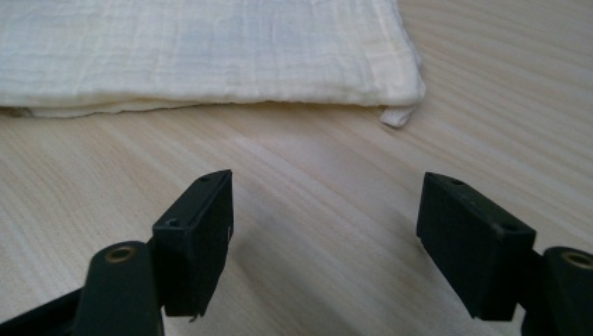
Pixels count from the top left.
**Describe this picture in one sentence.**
Two black gripper fingers are held open over a pale wood-grain surface, with a folded cream cloth lying at the top.

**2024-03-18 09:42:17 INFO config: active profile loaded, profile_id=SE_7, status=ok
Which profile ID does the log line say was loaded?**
SE_7

**How far away does the spot at pixel (463,240) sit from the point where this was shot?**
~7.2 cm

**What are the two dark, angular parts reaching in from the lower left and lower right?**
They are the fingers of a gripper.

**Guess how far the spot at pixel (37,186) is from the lens.**
~12.6 cm

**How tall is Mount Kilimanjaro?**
Mount Kilimanjaro is about 5,895 metres tall above sea level.

**Is the cloth at (210,48) in front of the spot at pixel (218,233), as seen from the camera? (Y/N)**
N

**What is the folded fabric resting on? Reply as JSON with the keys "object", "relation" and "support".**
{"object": "folded fabric", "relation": "on", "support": "surface with a light wood grain"}

**Tell me if the spot at pixel (498,199) is beyond 30 cm from the camera. (Y/N)**
N

